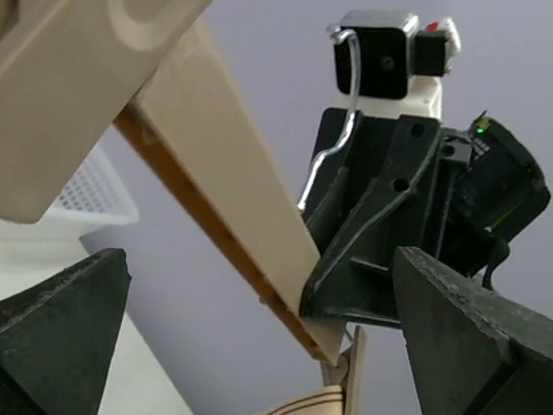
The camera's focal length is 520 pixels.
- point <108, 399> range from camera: 25.1 in
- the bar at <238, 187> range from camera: 5.3 in
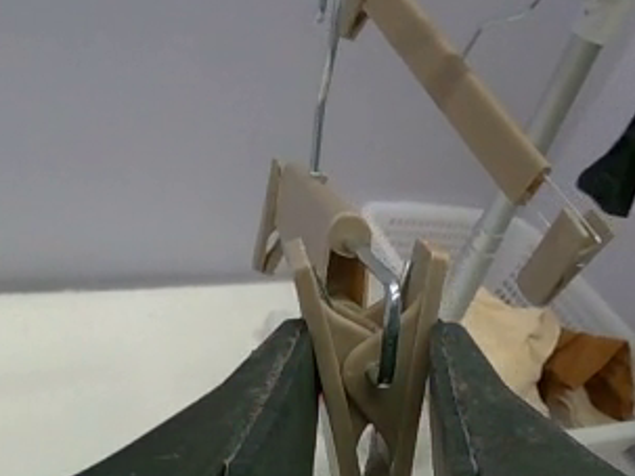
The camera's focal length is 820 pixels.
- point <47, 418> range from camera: 25.8 in
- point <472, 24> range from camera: 31.5 in
